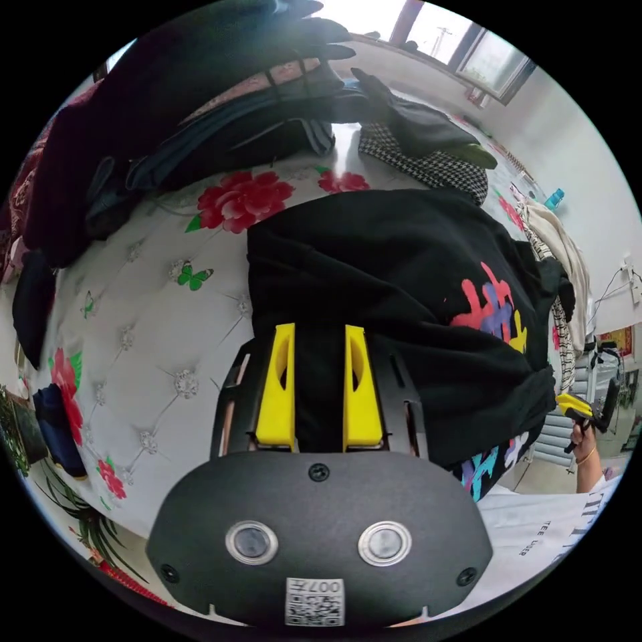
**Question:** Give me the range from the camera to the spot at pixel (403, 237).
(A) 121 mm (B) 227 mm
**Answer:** B

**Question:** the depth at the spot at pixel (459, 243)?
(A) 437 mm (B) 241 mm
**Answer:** B

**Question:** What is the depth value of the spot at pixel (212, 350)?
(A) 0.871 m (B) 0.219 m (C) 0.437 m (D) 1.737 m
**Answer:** B

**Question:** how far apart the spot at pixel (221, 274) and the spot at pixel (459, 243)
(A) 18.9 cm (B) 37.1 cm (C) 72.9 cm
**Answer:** B

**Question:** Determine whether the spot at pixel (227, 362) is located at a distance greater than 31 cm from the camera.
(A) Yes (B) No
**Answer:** B

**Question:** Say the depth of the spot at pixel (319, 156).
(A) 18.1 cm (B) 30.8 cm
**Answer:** B

